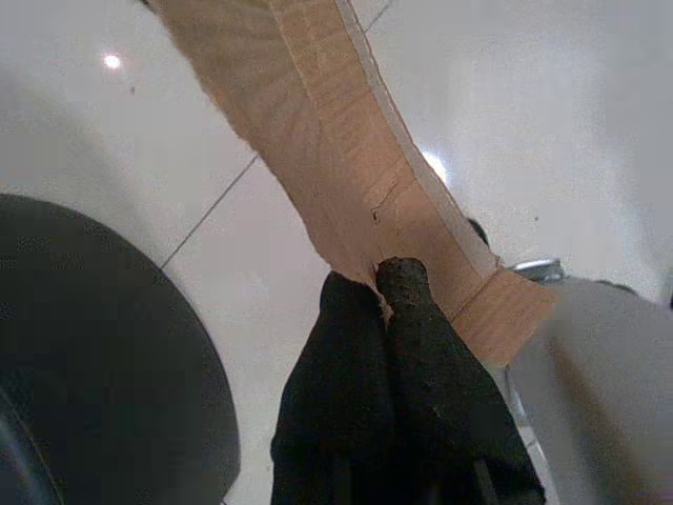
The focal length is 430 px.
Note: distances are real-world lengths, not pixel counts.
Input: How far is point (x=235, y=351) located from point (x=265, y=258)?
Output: Approximately 15.4 centimetres.
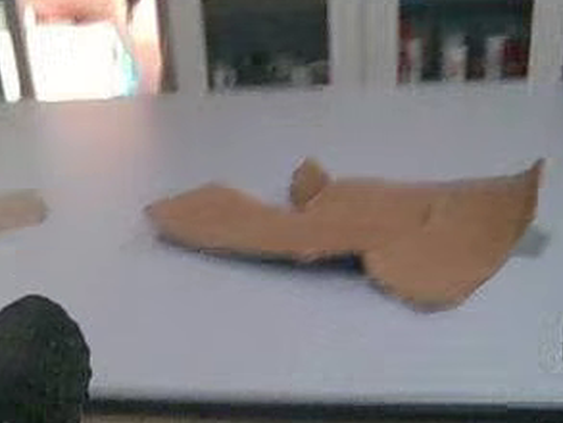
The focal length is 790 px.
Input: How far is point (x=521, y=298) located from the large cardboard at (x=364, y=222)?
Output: Approximately 12.2 centimetres.
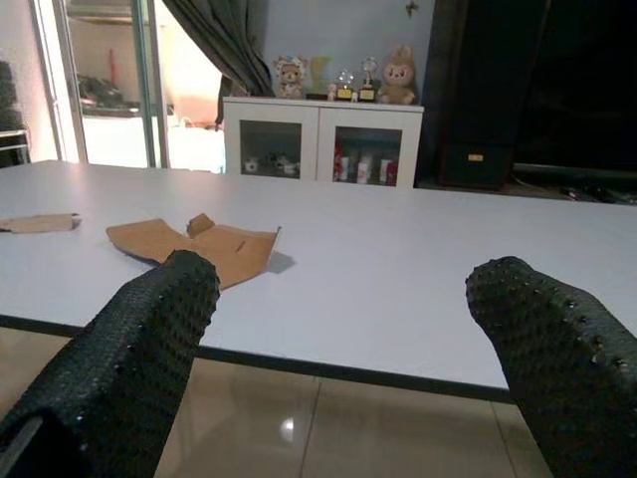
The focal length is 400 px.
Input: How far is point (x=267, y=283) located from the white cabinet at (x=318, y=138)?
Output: Approximately 98.9 centimetres.
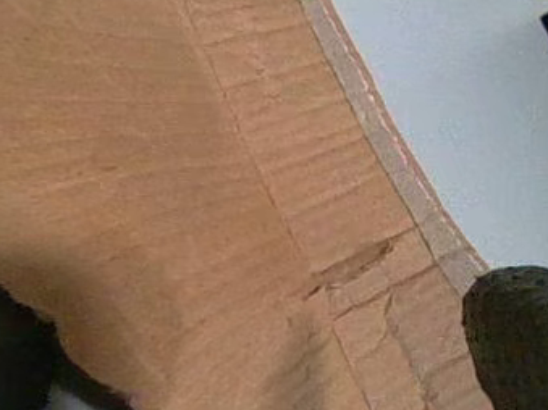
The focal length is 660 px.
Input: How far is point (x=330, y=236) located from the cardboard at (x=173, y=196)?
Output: Approximately 5.4 centimetres.
